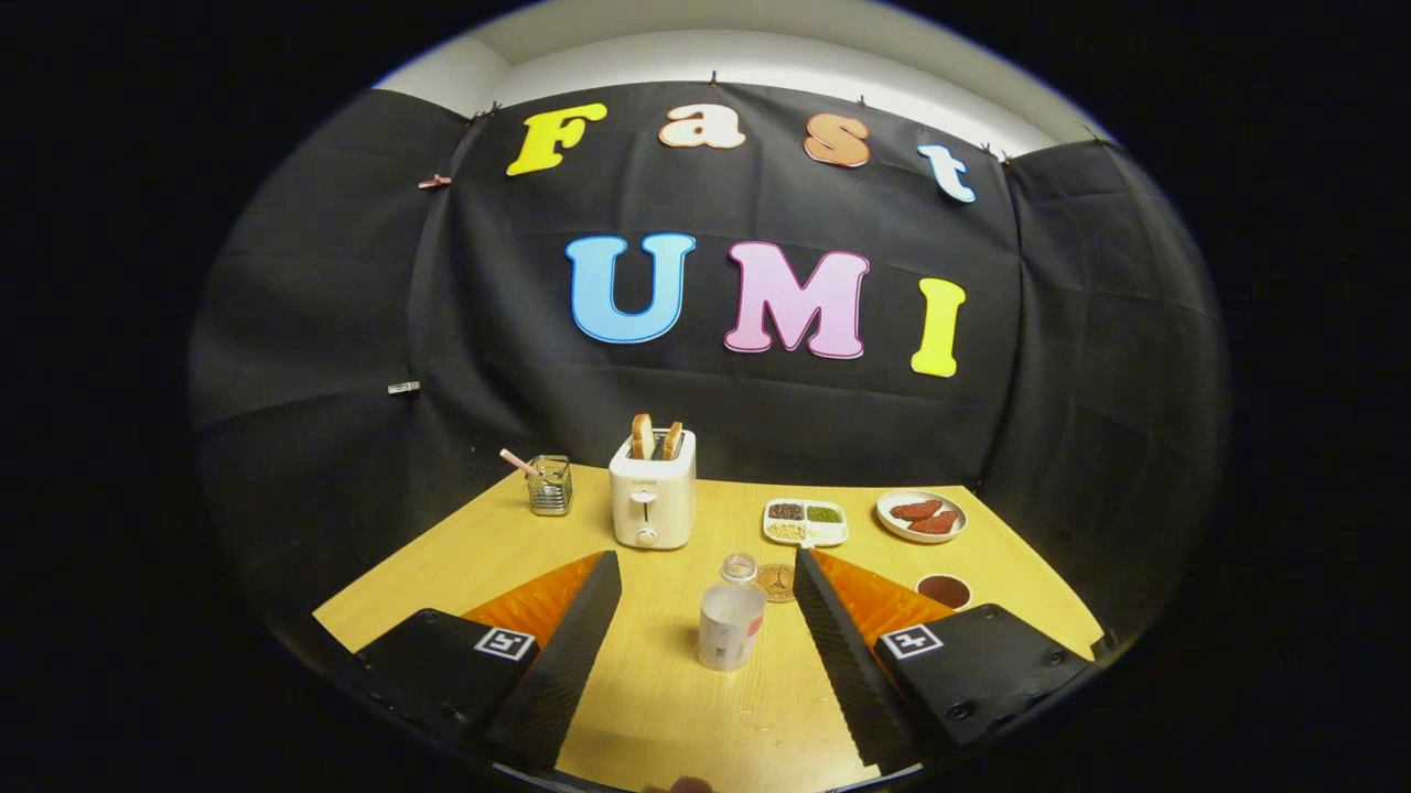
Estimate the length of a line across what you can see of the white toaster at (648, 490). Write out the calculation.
True span ≈ 12.3 cm
Edges: (611, 491), (695, 489)
Apparent span = √((695 − 611)² + (491 − 489)²) = 84 px
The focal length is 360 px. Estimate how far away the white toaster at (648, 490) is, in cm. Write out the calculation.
Distance from the camera = focal length × true span / apparent span = 360 × 12.3 / 84 = 52.7 cm
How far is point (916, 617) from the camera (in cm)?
7.8
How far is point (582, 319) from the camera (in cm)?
80.7
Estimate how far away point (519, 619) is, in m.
0.082
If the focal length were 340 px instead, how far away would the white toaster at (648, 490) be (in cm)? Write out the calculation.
Distance from the camera = focal length × true span / apparent span = 340 × 12.3 / 84 = 49.8 cm
